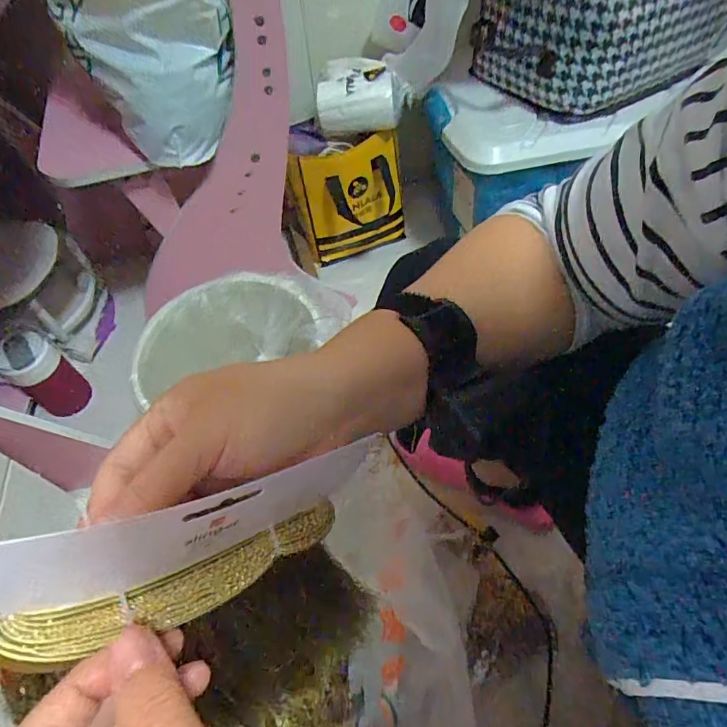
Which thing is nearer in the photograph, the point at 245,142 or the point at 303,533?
the point at 303,533

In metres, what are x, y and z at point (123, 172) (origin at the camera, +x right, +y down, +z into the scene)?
(-0.326, -0.259, 0.653)

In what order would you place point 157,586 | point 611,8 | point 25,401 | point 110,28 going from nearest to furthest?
1. point 157,586
2. point 110,28
3. point 611,8
4. point 25,401

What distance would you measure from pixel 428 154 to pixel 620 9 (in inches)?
17.55

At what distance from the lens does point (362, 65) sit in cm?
86.8

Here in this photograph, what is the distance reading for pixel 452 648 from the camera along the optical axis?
0.519 m

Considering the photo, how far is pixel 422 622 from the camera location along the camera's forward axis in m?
0.535

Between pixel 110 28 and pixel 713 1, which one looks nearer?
pixel 110 28

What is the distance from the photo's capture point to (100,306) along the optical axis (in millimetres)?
1047

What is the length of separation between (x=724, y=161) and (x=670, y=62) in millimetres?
782

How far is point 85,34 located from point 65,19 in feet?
0.106

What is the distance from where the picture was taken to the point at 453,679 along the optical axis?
1.649 ft

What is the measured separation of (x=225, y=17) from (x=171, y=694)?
0.665m

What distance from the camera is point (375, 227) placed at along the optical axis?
1.036 meters

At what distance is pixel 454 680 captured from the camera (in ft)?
1.648

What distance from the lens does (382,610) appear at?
1.769 ft

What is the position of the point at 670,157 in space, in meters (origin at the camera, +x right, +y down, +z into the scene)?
(0.144, -0.097, 0.226)

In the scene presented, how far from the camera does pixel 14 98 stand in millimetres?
772

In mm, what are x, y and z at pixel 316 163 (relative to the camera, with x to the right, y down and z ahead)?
(-87, -370, 889)

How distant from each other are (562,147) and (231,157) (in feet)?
1.729

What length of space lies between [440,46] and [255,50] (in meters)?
0.376

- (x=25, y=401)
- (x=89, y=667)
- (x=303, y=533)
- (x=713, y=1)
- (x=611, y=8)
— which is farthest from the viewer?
(x=25, y=401)

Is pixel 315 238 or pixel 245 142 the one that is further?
pixel 315 238
